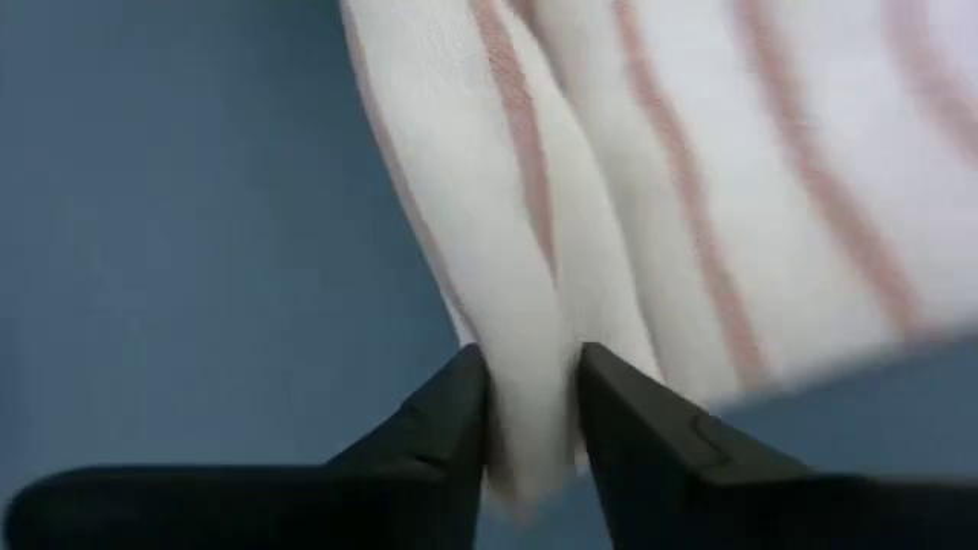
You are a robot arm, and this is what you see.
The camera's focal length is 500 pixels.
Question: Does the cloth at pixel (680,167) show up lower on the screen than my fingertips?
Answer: no

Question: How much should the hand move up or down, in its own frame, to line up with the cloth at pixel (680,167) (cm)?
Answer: up: 4

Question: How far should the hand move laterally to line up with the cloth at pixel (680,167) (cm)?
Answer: right: 4

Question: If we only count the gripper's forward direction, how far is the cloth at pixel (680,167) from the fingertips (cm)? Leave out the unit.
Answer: 5

